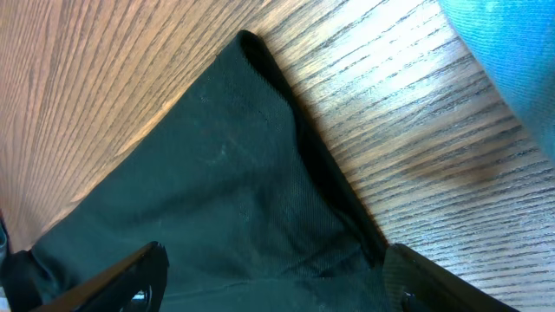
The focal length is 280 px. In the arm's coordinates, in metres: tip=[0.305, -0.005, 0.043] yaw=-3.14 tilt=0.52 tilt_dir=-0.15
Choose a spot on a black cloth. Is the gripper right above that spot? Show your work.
Black cloth: at (228, 189)
Going straight down, the gripper lands at: (308, 217)
Gap right in the picture: about -0.055 m
Gap up in the picture: about -0.008 m, after correcting for the viewing angle (in raw pixels, the point is above the landing spot)
Picture right, in the arm's axes = (cos(yaw), sin(yaw)) = (cos(-3.14), sin(-3.14)) = (-1.000, -0.002)
Picture up, in the arm's axes = (-sin(yaw), cos(yaw)) = (0.002, -1.000)
Move = gap right * picture right + gap up * picture up = -0.055 * (-1.000, -0.002) + (-0.008) * (0.002, -1.000) = (0.055, 0.008) m
Goal = tip + move = (0.305, -0.005) + (0.055, 0.008) = (0.360, 0.003) m
Length of the move = sqrt(0.055^2 + 0.008^2) = 0.056 m
Lined up (within 0.02 m)? 0.056 >= 0.02, so no
